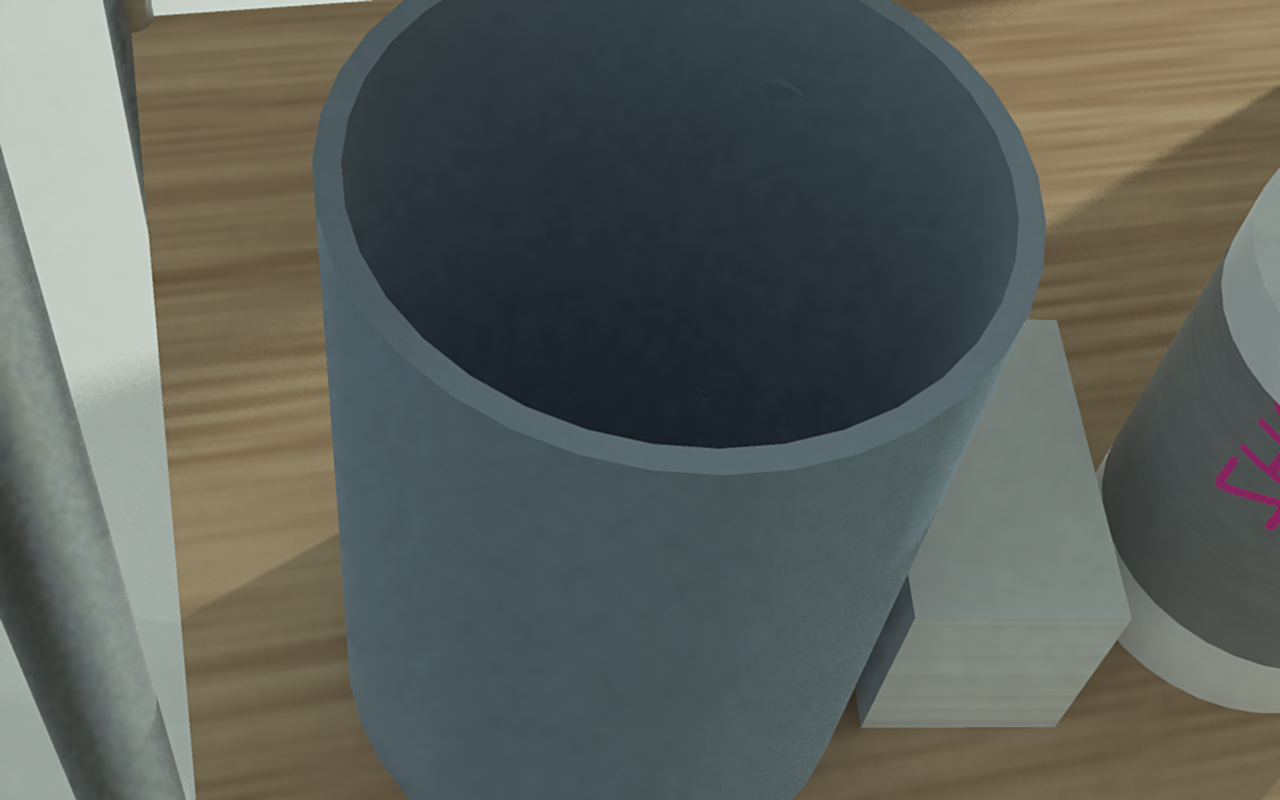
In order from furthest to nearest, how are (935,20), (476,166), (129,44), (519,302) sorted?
(935,20) > (129,44) > (519,302) > (476,166)

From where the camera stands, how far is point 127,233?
2.151ft

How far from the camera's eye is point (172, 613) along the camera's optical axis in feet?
1.84

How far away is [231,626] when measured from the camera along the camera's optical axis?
263 millimetres

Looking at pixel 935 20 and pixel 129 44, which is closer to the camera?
pixel 129 44

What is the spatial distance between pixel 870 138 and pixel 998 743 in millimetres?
105

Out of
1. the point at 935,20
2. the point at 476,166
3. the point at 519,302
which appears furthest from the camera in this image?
the point at 935,20

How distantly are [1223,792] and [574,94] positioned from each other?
15.0 centimetres

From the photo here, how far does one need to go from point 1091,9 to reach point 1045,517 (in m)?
0.17

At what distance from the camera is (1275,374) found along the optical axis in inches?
8.82

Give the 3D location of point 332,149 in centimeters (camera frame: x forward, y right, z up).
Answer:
(17.7, -3.3, 2.6)

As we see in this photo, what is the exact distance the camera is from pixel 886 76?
0.20 metres

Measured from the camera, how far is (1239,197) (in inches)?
13.52

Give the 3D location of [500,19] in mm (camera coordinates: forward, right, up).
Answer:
(203, -17, 46)

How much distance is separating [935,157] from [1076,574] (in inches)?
2.85

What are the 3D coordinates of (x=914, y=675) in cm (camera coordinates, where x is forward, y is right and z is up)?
(25.0, 4.1, -4.1)

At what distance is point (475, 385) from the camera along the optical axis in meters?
0.16

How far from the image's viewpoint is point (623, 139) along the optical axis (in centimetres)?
22.9

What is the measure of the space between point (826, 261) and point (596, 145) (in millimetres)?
36

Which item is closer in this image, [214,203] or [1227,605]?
[1227,605]

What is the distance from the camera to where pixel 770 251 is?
0.24 metres

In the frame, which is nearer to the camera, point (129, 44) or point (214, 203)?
point (214, 203)

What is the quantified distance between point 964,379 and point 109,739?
8.7cm
